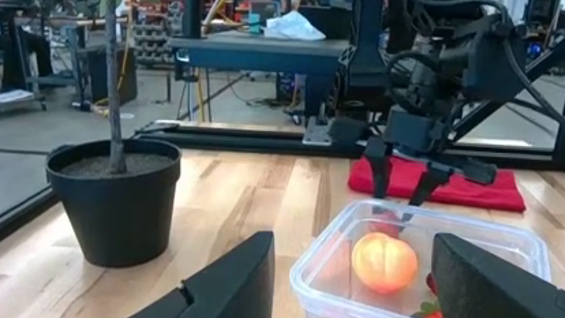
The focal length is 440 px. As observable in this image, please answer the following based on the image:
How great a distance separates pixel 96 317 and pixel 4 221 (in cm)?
20.4

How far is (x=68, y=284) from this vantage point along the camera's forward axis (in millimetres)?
408

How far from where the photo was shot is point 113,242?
1.372 ft

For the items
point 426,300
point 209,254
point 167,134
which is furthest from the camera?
point 167,134

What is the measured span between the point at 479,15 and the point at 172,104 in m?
3.626

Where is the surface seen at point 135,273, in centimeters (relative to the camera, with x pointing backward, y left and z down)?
(-42.5, 13.8, 10.9)

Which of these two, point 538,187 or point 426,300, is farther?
point 538,187

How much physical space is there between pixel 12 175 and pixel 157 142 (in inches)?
101.47

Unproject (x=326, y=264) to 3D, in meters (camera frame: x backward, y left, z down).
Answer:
(-0.361, -0.037, 0.087)

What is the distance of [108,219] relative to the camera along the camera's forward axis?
0.406m

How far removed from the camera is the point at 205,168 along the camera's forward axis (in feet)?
2.244

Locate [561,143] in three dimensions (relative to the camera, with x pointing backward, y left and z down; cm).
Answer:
(-68.2, -45.2, -2.5)

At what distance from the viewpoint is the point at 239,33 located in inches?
49.06

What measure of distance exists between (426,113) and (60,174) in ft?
1.100

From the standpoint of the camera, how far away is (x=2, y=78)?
3.882 meters

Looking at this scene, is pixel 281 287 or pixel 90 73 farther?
pixel 90 73

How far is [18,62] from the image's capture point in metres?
3.793

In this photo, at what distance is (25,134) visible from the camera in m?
3.283

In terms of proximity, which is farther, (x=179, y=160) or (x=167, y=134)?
(x=167, y=134)

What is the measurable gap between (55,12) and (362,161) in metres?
3.893

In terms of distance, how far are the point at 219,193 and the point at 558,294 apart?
55.0 centimetres

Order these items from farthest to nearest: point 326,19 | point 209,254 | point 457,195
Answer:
point 326,19
point 457,195
point 209,254

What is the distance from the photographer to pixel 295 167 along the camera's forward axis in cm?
69.8
